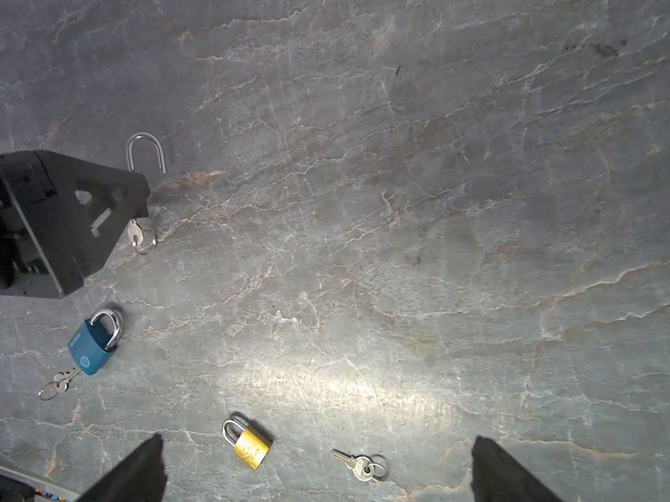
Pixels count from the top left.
In the camera's view, which way would the brass padlock at pixel [250, 448] need to slide to line up with the blue padlock at pixel [91, 345]: left or right?
a. right
b. left
b
With pixel x growing to the right, is the x of the brass padlock at pixel [250, 448] minus the x of the blue padlock at pixel [91, 345] positive or negative?
a. negative
b. positive
b
